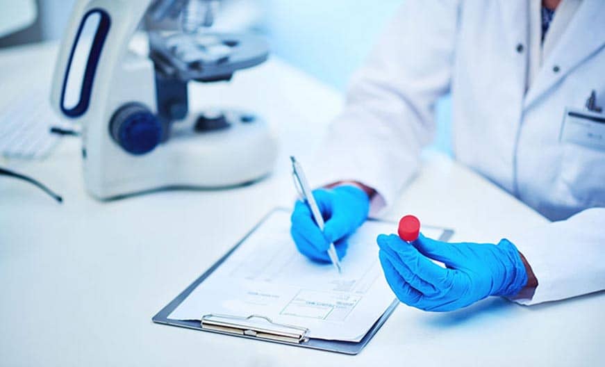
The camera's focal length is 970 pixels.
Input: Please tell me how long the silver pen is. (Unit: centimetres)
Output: 15.1 centimeters.
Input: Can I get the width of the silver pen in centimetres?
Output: 0.9 centimeters.
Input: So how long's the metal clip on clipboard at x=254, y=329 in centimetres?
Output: 11.5 centimeters.
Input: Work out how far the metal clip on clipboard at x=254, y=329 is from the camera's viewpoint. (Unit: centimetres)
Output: 103.5 centimeters.
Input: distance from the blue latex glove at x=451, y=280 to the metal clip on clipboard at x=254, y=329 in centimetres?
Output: 21.6 centimeters.
